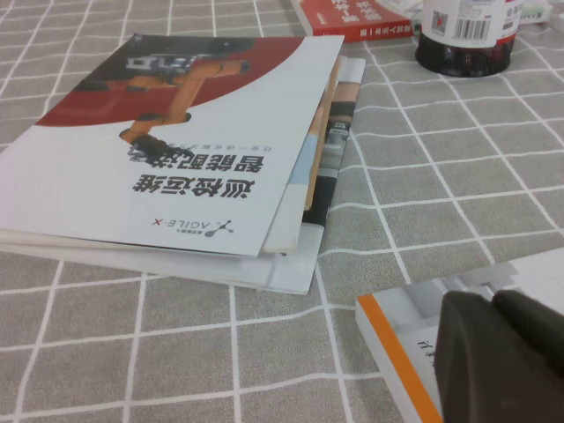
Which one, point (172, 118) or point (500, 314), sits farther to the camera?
point (172, 118)

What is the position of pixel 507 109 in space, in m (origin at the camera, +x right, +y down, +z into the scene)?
(0.177, -0.084, 0.413)

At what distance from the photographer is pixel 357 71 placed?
1.528 feet

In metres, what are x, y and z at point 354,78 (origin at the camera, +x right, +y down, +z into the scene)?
(0.066, -0.119, 0.456)

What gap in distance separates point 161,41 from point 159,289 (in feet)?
1.014

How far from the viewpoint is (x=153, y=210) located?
1.052ft

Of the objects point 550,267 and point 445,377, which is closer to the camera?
point 445,377

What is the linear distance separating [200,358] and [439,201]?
17.7cm

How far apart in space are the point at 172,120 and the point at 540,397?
1.177ft

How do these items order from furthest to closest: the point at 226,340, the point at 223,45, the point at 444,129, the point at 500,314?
the point at 223,45, the point at 444,129, the point at 226,340, the point at 500,314

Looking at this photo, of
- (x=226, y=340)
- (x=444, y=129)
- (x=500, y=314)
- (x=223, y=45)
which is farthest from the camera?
(x=223, y=45)

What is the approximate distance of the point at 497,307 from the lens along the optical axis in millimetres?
104

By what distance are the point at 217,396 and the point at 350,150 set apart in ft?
0.677

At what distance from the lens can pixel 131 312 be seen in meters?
0.281

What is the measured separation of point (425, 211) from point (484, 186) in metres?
0.048

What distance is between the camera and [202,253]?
0.291m

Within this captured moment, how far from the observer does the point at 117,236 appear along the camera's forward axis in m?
0.306

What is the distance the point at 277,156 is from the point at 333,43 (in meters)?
0.175

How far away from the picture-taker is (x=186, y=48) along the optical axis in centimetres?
49.7

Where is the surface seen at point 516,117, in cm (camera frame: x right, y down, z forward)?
(18.0, -7.6, 40.4)

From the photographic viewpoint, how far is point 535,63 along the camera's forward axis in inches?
18.38

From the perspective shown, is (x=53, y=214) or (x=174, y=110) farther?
(x=174, y=110)

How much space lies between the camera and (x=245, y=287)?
28.9 cm
